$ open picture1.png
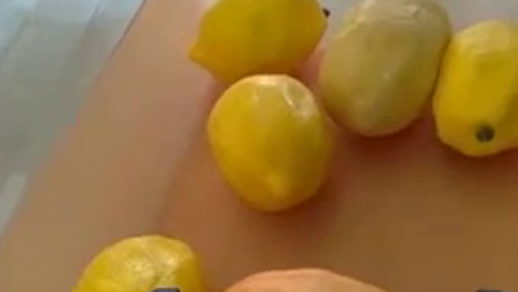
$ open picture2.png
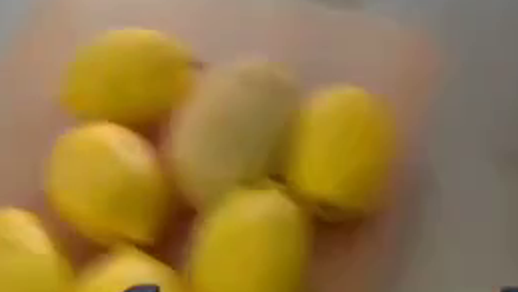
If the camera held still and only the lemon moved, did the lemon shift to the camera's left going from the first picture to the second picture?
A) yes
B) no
A
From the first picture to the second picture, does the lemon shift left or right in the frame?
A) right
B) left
B
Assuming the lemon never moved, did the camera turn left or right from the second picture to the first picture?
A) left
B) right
A
